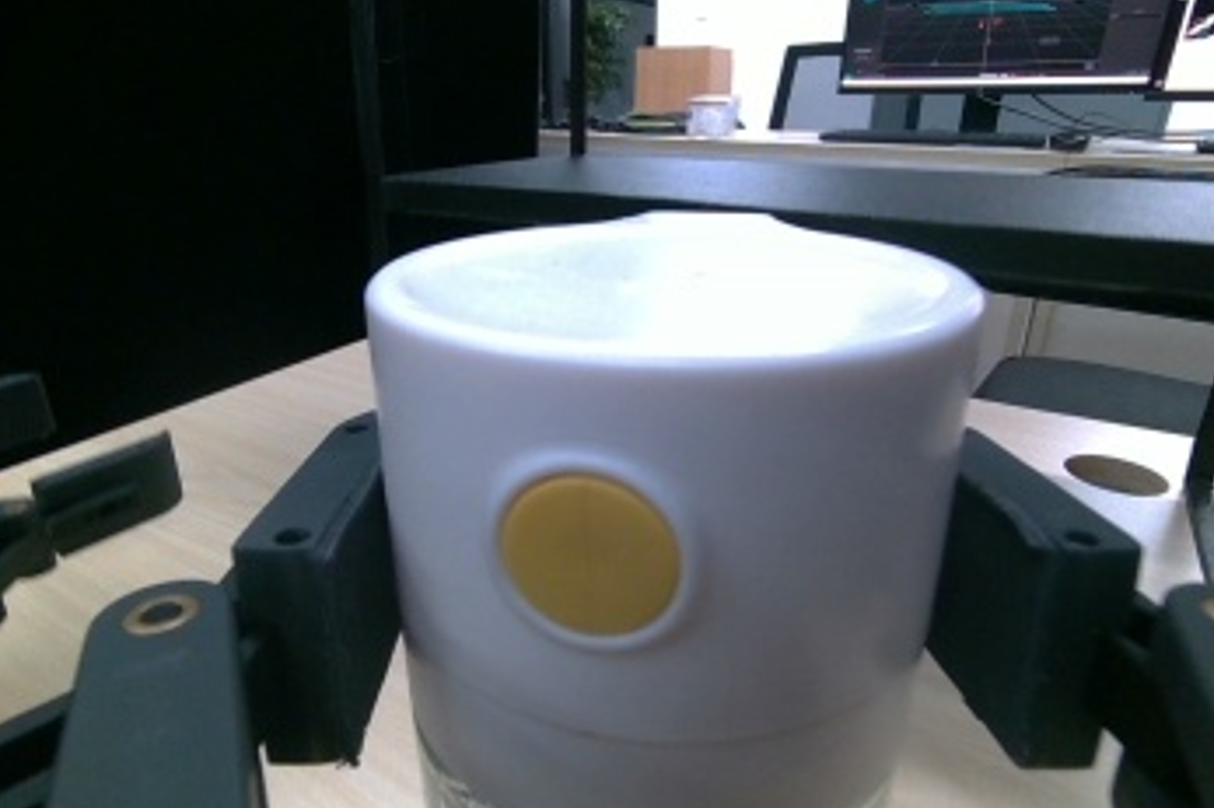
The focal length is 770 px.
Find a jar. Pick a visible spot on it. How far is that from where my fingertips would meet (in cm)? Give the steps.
Where the fingertips would meet: at (638, 453), depth ≈ 11.2 cm
Jar: at (676, 393), depth ≈ 5.4 cm
Ahead = object depth − fingertip depth = 5.4 − 11.2 = -5.8 cm
Right of the fingertips ≈ -0.2 cm
Down from the fingertips ≈ -0.8 cm
Straight-line distance = √(ahead² + right² + down²) = √((-5.8)² + (-0.2)² + (-0.8)²) = 5.9 cm
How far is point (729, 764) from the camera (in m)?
0.066
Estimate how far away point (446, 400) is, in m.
0.061
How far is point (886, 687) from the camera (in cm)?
7.3
